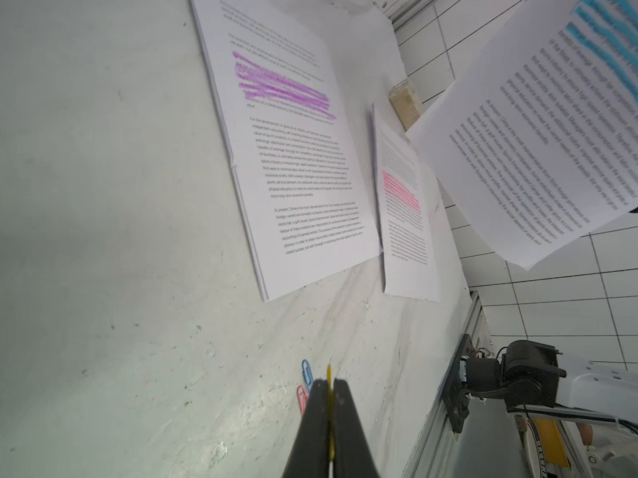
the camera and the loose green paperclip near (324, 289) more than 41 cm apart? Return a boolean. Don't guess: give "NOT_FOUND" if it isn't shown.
NOT_FOUND
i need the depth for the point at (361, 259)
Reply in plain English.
Its depth is about 34.3 cm.
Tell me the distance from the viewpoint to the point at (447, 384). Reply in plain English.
The point at (447, 384) sits about 45.2 cm away.
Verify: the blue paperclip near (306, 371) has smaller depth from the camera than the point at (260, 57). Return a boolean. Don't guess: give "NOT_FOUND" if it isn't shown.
True
